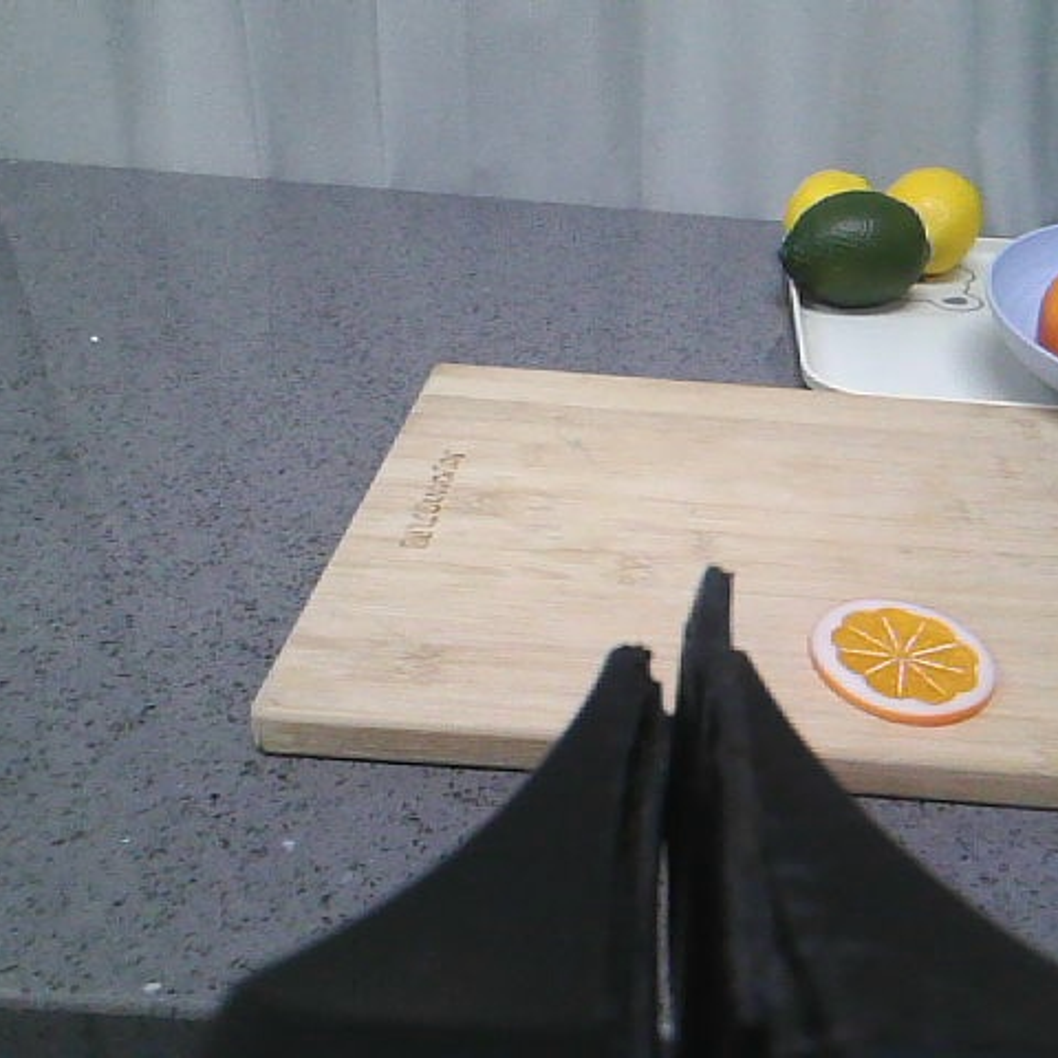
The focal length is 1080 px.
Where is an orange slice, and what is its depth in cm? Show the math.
Location: (895, 660)
Edge pixels: (812, 632), (991, 692)
Apparent span = √((991 − 812)² + (692 − 632)²) = 189 px
Physical span ≈ 5.8 cm
Distance from the camera = focal length × physical span / apparent span = 1080 × 5.8 / 189 = 33.1 cm
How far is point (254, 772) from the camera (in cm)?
31.0
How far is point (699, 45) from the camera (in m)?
0.736
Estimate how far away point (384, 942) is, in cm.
6.4
